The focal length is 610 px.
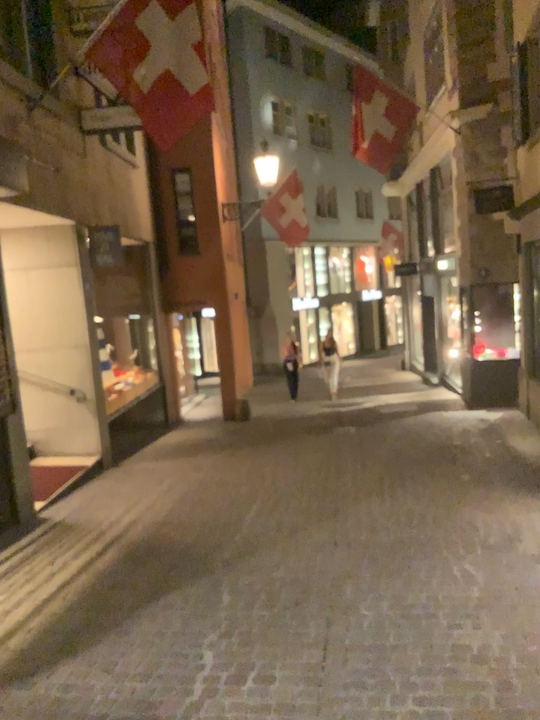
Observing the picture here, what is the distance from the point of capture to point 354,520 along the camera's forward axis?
495 centimetres

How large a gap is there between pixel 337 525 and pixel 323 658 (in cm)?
198

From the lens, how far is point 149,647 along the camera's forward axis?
3.11 metres

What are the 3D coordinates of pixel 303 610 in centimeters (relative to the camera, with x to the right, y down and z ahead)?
(20, 145, 341)

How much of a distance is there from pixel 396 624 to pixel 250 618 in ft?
2.60

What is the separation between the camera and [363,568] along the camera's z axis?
13.0 ft

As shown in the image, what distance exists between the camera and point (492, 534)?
14.3 ft

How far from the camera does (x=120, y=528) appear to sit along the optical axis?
4.97 metres

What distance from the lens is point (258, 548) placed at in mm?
4473

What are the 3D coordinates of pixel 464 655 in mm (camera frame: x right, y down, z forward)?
(916, 1423, 2850)

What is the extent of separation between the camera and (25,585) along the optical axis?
157 inches

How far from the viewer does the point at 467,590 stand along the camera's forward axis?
3.52 m

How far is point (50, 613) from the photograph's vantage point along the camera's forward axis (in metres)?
3.57

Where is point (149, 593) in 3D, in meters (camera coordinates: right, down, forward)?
(-0.74, 1.50, 3.77)
